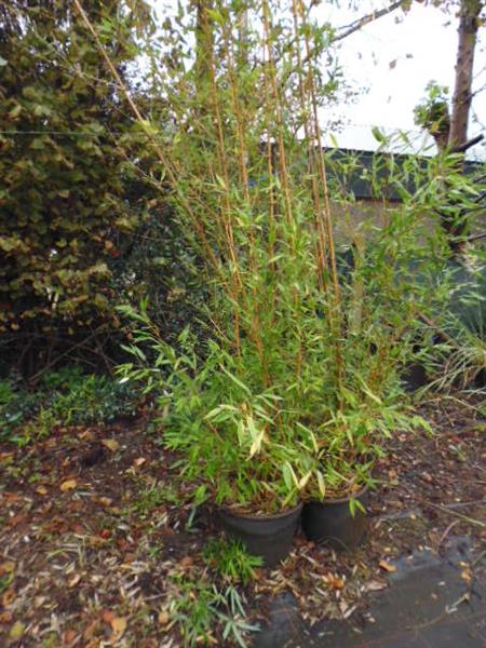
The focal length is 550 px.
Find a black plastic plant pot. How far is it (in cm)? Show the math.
Location: (264, 532)
Opposite edges: (223, 525), (293, 538)
Size in pixels = √((293 - 223)² + (538 - 525)²) = 71 px
True size ≈ 29.0 cm
Depth = focal length × true size / size in pixels = 550 × 29.0 / 71 = 224.6 cm
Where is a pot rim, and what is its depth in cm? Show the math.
Location: (262, 515)
Opposite edges: (223, 512), (301, 509)
Size in pixels = √((301 - 223)² + (512 - 509)²) = 78 px
True size ≈ 32.0 cm
Depth = focal length × true size / size in pixels = 550 × 32.0 / 78 = 225.6 cm
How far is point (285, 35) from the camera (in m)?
2.10
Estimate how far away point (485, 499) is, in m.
2.77
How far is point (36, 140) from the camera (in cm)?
305.4
